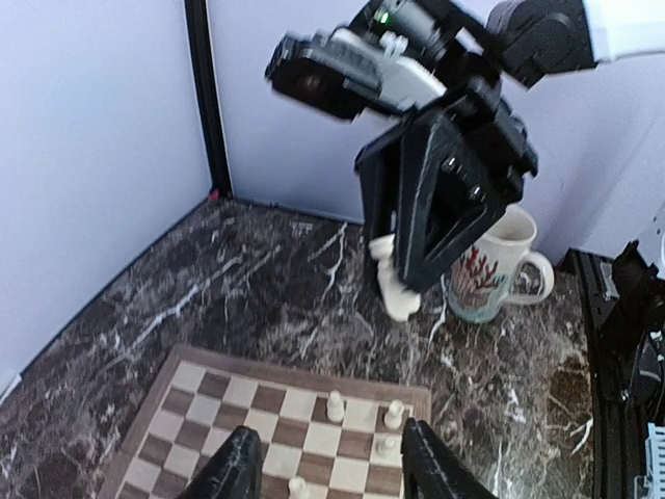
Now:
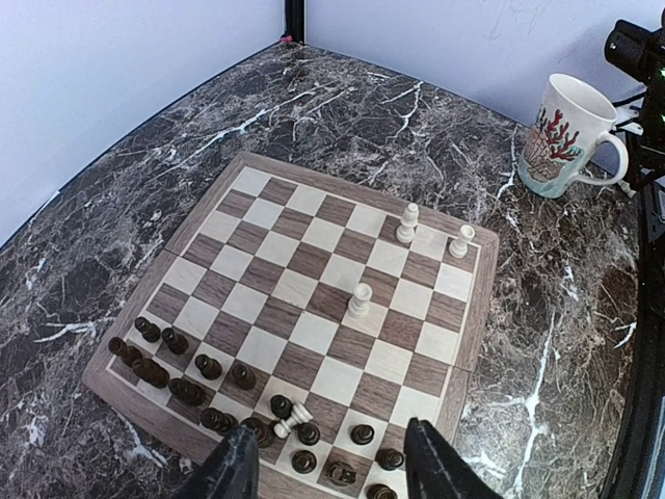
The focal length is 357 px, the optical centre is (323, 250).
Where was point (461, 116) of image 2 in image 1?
hidden
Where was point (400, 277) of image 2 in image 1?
[336, 455]
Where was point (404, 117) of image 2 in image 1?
[330, 273]
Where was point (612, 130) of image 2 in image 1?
[534, 243]
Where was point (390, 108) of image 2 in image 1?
[316, 264]
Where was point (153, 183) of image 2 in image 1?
[103, 375]
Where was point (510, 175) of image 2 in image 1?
[442, 309]
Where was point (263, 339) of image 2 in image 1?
out of view
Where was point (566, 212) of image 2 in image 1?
[504, 331]
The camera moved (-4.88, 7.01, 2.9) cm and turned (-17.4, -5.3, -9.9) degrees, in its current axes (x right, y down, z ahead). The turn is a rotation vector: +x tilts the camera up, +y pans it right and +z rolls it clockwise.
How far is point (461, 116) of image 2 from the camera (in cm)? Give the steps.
Match in image 1: hidden, so can't triangulate
Depth by eye ≈ 48.5 cm
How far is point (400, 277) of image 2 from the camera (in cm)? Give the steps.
Match in image 1: (336, 455)
Lens distortion: too large to triangulate
Depth by eye ≈ 29.6 cm
